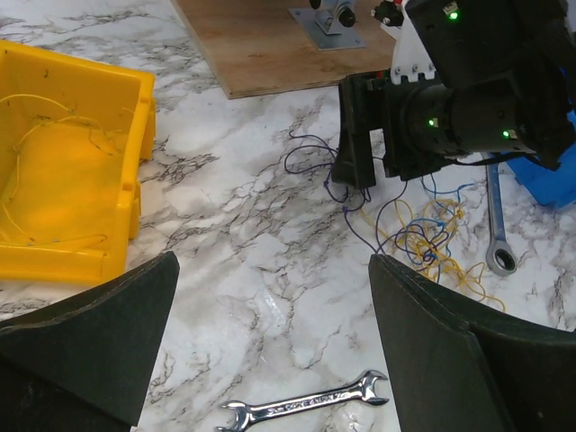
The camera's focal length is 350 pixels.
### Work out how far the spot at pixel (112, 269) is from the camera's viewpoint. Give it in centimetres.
25.4 cm

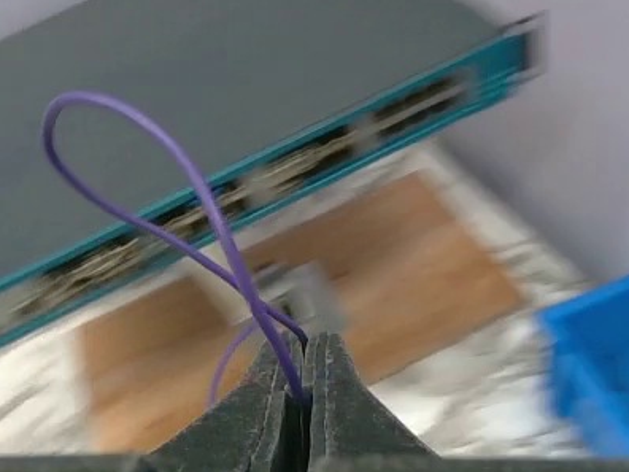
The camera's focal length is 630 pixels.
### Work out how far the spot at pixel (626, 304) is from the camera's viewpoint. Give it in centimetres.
48.3 cm

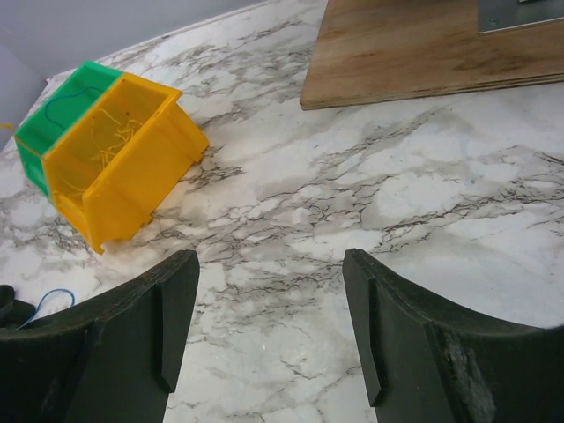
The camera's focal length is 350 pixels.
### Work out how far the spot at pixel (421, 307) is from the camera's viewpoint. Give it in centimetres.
8.4 cm

